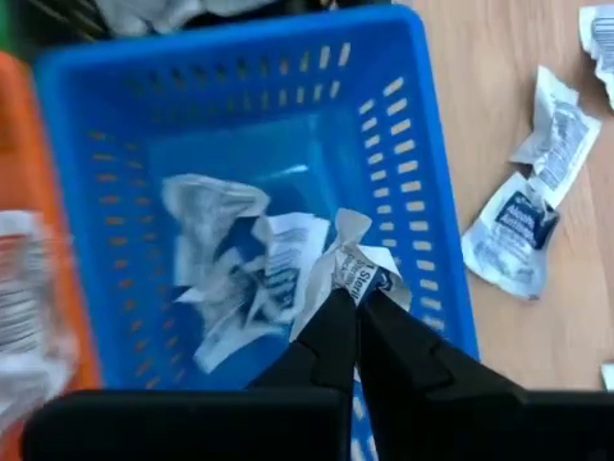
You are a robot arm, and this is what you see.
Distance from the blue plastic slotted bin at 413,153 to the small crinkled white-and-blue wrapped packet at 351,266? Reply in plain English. A string stretched from the small crinkled white-and-blue wrapped packet at 351,266 to the blue plastic slotted bin at 413,153 would measure 0.056 m.
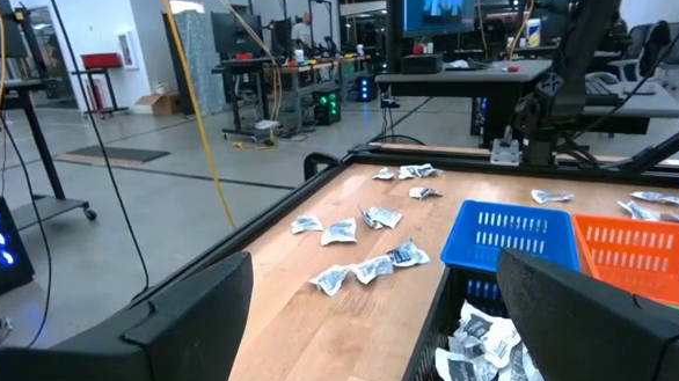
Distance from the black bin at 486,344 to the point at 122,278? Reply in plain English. A string stretched from the point at 122,278 to the black bin at 486,344 would measure 1.928 m.
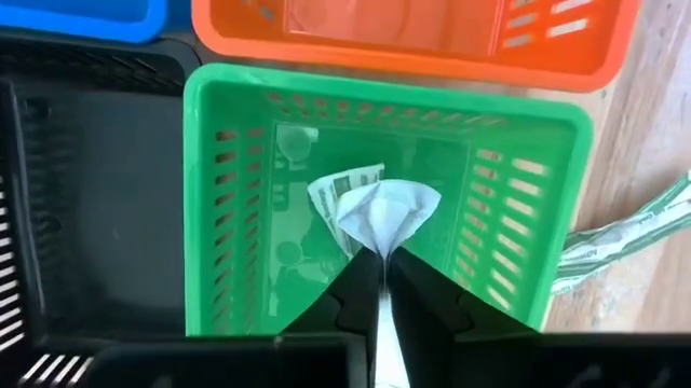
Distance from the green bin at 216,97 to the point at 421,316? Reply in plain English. A string stretched from the point at 421,316 to the green bin at 216,97 would measure 0.078 m.
